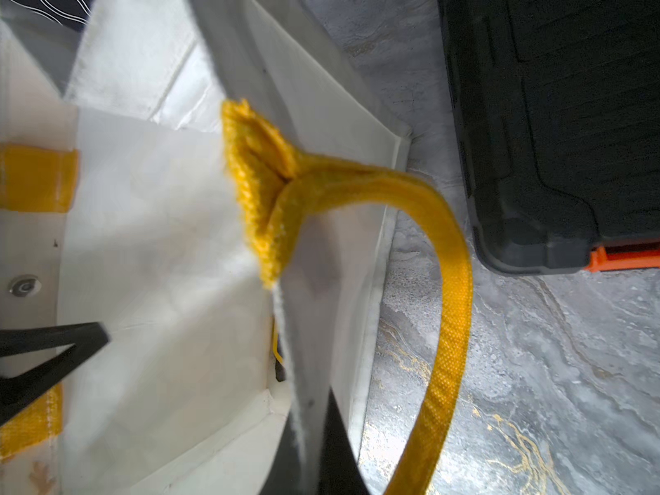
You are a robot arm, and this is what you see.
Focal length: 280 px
Operator: How far back from the lens is the pouch @ (137, 223)?
Robot: 216 millimetres
Operator: Does the spot at (646, 237) lie farther from the camera than the spot at (522, 116)? Reply YES or NO.
Robot: NO
Operator: Does the spot at (586, 272) appear closer to the camera than the spot at (104, 40) in this picture? Reply YES or NO.
Robot: NO
